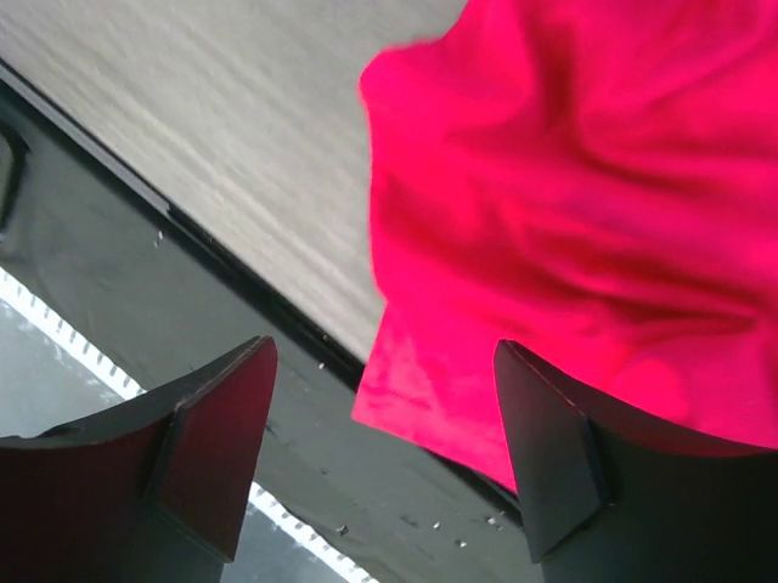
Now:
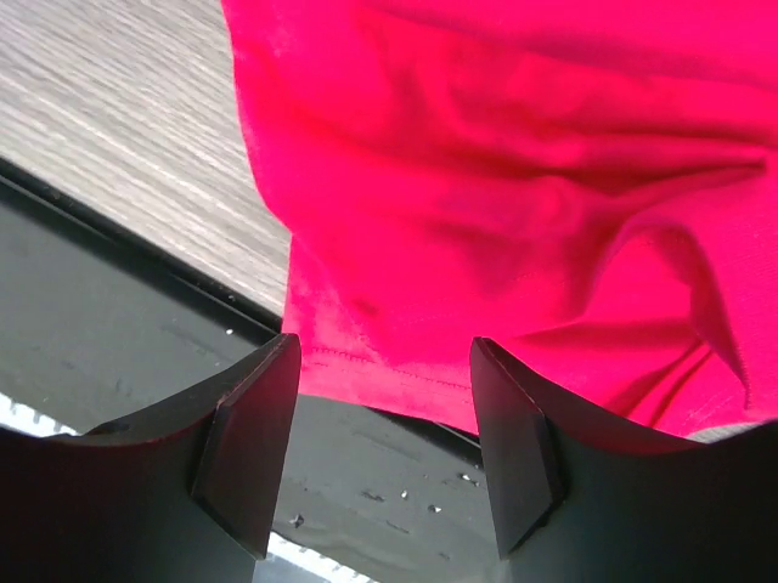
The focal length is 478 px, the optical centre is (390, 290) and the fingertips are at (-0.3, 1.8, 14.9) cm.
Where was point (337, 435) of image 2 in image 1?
[390, 465]
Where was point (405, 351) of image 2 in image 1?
[458, 407]
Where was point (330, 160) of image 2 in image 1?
[425, 259]
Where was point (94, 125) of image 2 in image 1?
[257, 202]
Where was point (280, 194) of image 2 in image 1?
[384, 276]
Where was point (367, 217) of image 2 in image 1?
[445, 303]
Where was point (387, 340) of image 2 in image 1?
[445, 396]
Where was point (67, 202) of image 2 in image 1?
[221, 250]
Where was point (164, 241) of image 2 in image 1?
[287, 289]
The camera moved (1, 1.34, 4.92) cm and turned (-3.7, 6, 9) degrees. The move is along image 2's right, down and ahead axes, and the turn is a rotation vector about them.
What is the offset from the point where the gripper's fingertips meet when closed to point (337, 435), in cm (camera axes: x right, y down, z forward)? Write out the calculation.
Same point in image 1: (390, 465)
Lens distortion: small
Without the rotation = (390, 465) rotated by (3.7, -6, -9) degrees = (365, 433)
Disparity in x = 365 - 337 = 28 px
Pixels from centre = 365 - 390 = -25 px
Depth = (focal length × move right - pixels from centre × move ahead) / disparity = (478 × 1 - (-25) × 4.92) / 28 = (478 - (-123)) / 28 = 601 / 28 = 21.5 cm
Right of the camera = (x - centre x) × depth / focal length = (337 - 390) × 21.5 / 478 = -2.4 cm
Down from the camera = (y - centre y) × depth / focal length = (435 - 290) × 21.5 / 478 = 6.5 cm
Offset = (right, down, depth) - fingertips = (-2.4, 6.5, 21.5) - (-0.3, 1.8, 14.9) = (-2.1, 4.7, 6.6) cm
Between the fingers? no
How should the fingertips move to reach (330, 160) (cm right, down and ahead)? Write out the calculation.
Same point in image 1: (425, 259)
Lens distortion: small
Without the rotation = (425, 259) rotated by (3.7, -6, -9) degrees = (367, 227)
Disparity in y = 227 - 160 = 67 px
Pixels from centre = 227 - 290 = -63 px
Depth = (focal length × move down - pixels from centre × move ahead) / disparity = (478 × 1.34 - (-63) × 4.92) / 67 = (640.52 - (-309.96)) / 67 = 950.48 / 67 = 14.2 cm
Right of the camera = (x - centre x) × depth / focal length = (330 - 390) × 14.2 / 478 = -1.8 cm
Down from the camera = (y - centre y) × depth / focal length = (160 - 290) × 14.2 / 478 = -3.9 cm
Offset = (right, down, depth) - fingertips = (-1.8, -3.9, 14.2) - (-0.3, 1.8, 14.9) = (-1.5, -5.7, -0.7) cm
Between the fingers? no
